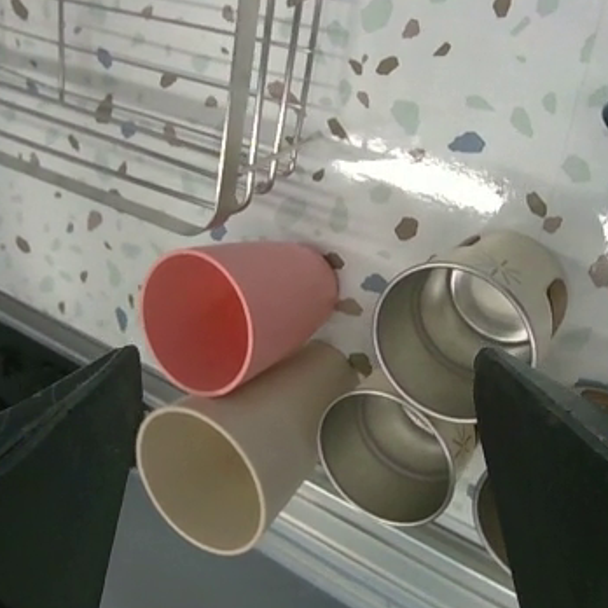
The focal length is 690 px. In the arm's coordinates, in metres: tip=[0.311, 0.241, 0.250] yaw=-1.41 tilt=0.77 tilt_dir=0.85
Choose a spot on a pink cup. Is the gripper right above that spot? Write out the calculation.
Pink cup: at (226, 310)
Spot straight below the gripper: (561, 195)
Gap right in the picture ≈ -0.173 m
Gap up in the picture ≈ -0.077 m
Picture right, in the arm's axes = (cos(yaw), sin(yaw)) = (cos(-1.41), sin(-1.41)) = (0.160, -0.987)
Picture up, in the arm's axes = (-sin(yaw), cos(yaw)) = (0.987, 0.160)
Move = gap right × picture right + gap up × picture up = -0.173 × (0.160, -0.987) + (-0.077) × (0.987, 0.160) = (-0.104, 0.158) m
New position = tip + move = (0.311, 0.241) + (-0.104, 0.158) = (0.207, 0.399) m
Length of the move = √((-0.104)² + 0.158²) = 0.189 m
Lined up (within 0.02 m)? 0.189 ≥ 0.02, so no
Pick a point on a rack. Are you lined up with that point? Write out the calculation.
Rack: at (98, 30)
Spot straight below the gripper: (561, 195)
Gap right in the picture ≈ -0.318 m
Gap up in the picture ≈ 0.085 m
Picture right, in the arm's axes = (cos(yaw), sin(yaw)) = (cos(-1.41), sin(-1.41)) = (0.160, -0.987)
Picture up, in the arm's axes = (-sin(yaw), cos(yaw)) = (0.987, 0.160)
Move = gap right × picture right + gap up × picture up = -0.318 × (0.160, -0.987) + 0.085 × (0.987, 0.160) = (0.033, 0.327) m
New position = tip + move = (0.311, 0.241) + (0.033, 0.327) = (0.344, 0.568) m
Length of the move = √(0.033² + 0.327²) = 0.329 m
Lined up (within 0.02 m)? 0.329 ≥ 0.02, so no
